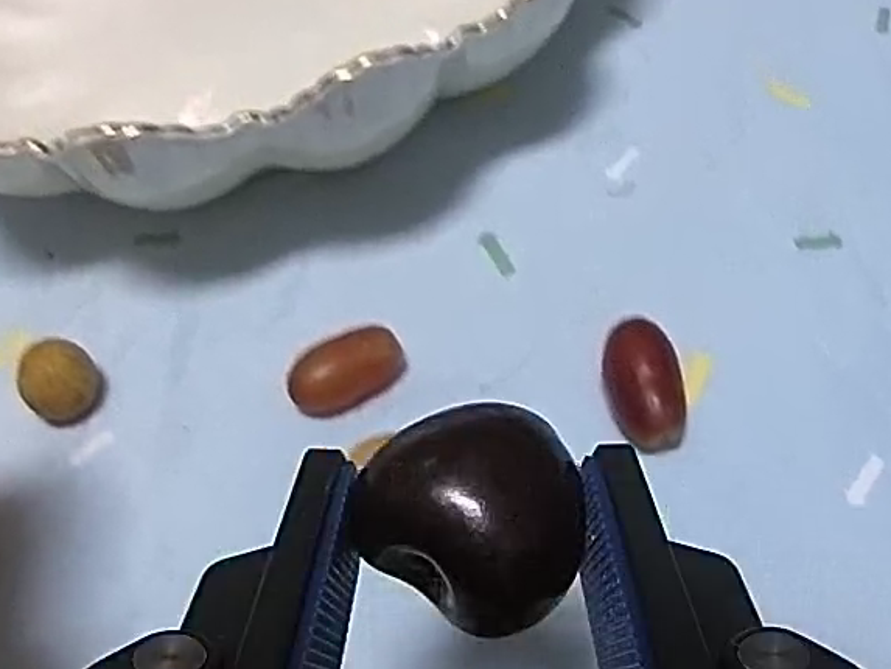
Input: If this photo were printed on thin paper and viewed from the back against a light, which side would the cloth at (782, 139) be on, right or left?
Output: left
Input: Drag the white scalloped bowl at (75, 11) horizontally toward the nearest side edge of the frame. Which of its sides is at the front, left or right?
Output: left
